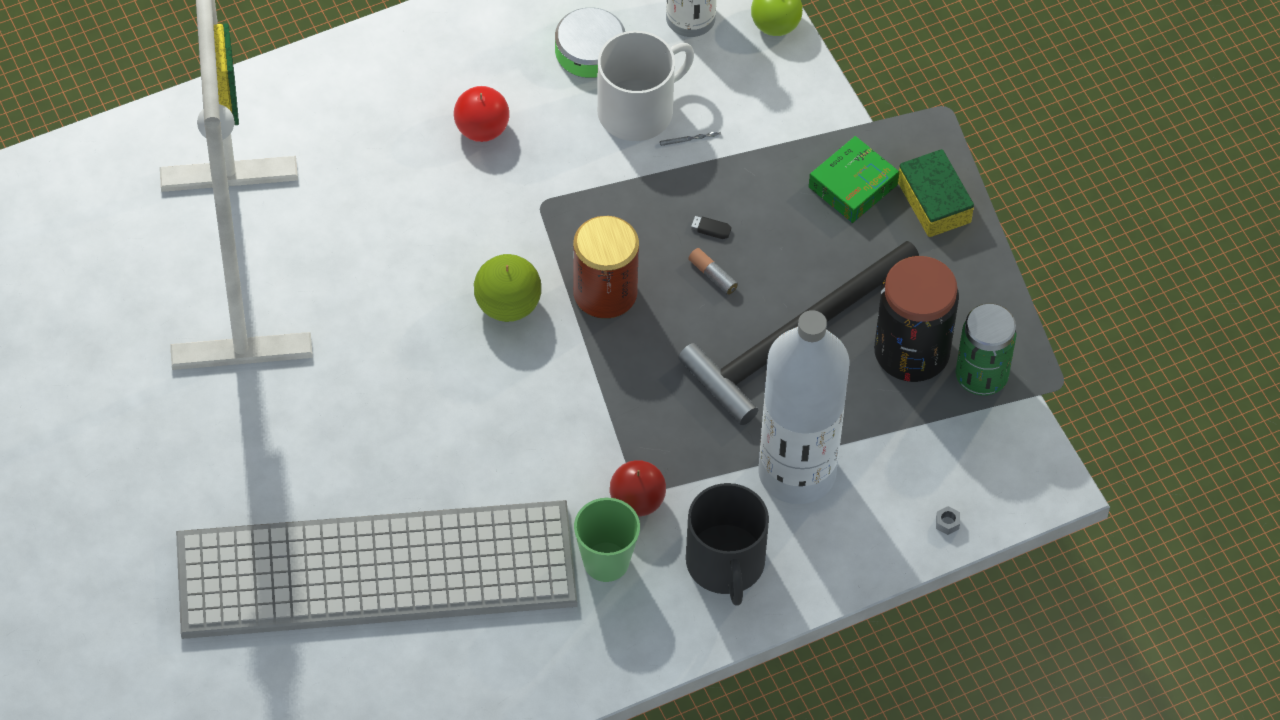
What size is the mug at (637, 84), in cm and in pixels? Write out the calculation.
Physical size ≈ 12.7 cm
Endpoints: (622, 138), (652, 34)
Apparent size = √((652 − 622)² + (138 − 34)²) = 108 px
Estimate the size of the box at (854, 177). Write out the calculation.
Physical size ≈ 8.5 cm
Endpoints: (827, 202), (880, 156)
Apparent size = √((880 − 827)² + (202 − 156)²) = 70 px
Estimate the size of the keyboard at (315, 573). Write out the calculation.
Physical size ≈ 43.4 cm
Endpoints: (178, 584), (571, 553)
Apparent size = √((571 − 178)² + (584 − 553)²) = 394 px
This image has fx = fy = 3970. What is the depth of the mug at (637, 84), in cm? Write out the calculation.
Depth = focal length × physical size / apparent size = 3970 × 12.7 / 108 = 466.8 cm
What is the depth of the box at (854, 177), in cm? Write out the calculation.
Depth = focal length × physical size / apparent size = 3970 × 8.5 / 70 = 482.1 cm
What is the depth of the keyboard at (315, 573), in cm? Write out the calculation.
Depth = focal length × physical size / apparent size = 3970 × 43.4 / 394 = 437.3 cm
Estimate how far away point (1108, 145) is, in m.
5.754
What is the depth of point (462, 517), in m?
4.399
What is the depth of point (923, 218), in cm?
461.7
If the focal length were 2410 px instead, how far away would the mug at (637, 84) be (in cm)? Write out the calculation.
Depth = focal length × physical size / apparent size = 2410 × 12.7 / 108 = 283.4 cm
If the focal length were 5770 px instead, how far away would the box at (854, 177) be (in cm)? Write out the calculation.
Depth = focal length × physical size / apparent size = 5770 × 8.5 / 70 = 700.6 cm
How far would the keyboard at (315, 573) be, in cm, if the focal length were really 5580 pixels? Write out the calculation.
Depth = focal length × physical size / apparent size = 5580 × 43.4 / 394 = 614.6 cm
